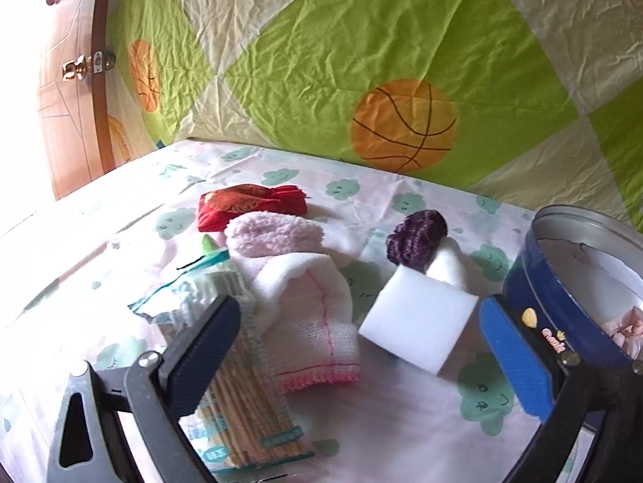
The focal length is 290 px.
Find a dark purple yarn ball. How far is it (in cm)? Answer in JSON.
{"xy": [413, 242], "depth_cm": 24.0}
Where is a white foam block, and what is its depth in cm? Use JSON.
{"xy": [418, 317], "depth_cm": 16.5}
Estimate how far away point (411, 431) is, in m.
0.130
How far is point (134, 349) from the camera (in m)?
0.140
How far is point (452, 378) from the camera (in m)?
0.163
